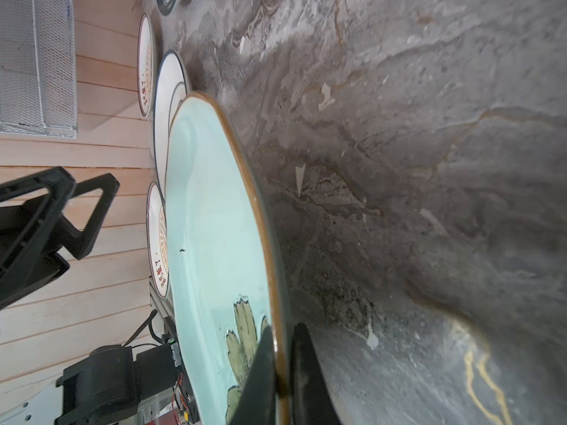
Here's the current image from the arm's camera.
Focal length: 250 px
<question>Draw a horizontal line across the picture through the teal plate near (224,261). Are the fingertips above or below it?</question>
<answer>The fingertips appear below the teal plate near (224,261) in the picture.</answer>
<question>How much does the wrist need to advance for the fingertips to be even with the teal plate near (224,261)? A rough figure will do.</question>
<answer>Approximately 3 inches.</answer>
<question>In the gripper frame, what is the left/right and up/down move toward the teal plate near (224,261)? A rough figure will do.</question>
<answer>1 inch left; 1 inch down.</answer>
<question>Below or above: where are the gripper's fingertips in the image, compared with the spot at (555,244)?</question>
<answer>In the image, the gripper's fingertips are below the spot at (555,244).</answer>
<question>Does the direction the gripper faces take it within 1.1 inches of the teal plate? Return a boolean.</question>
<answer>False</answer>
